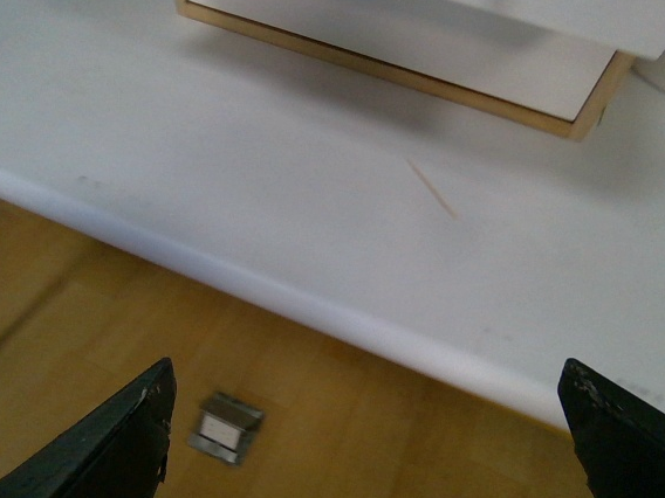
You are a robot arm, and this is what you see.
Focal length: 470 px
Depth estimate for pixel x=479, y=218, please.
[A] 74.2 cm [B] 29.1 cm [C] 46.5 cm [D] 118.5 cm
B

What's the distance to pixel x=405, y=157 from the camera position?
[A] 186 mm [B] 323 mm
B

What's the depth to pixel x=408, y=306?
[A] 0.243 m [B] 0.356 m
A

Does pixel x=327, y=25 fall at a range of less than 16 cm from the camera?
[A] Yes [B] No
B

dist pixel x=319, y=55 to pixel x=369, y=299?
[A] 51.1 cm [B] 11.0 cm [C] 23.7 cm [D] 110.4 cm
C

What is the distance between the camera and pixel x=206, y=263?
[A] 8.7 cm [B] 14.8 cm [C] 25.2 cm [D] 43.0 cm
C

